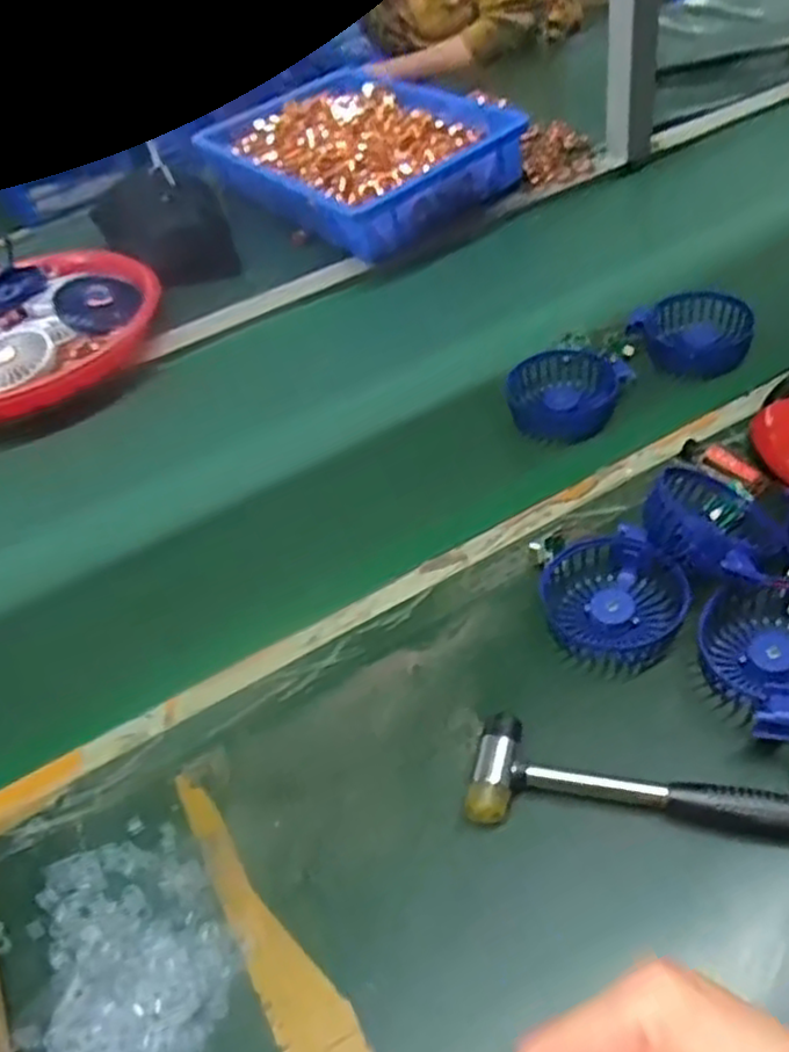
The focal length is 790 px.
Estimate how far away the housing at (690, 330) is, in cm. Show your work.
Endpoints: (626, 330), (754, 330)
Real size ≈ 11.5 cm
Apparent size = 754 - 626 = 128 px
Depth = focal length * real size / apparent size = 790 * 11.5 / 128 = 71.0 cm
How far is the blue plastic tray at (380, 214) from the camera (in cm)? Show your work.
Endpoints: (193, 142), (527, 117)
Real size ≈ 38.2 cm
Apparent size = sqrt((527 - 193)^2 + (142 - 117)^2) = 335 px
Depth = focal length * real size / apparent size = 790 * 38.2 / 335 = 90.1 cm
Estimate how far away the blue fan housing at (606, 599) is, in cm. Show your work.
Endpoints: (540, 599), (692, 599)
Real size ≈ 9.9 cm
Apparent size = 692 - 540 = 152 px
Depth = focal length * real size / apparent size = 790 * 9.9 / 152 = 51.5 cm
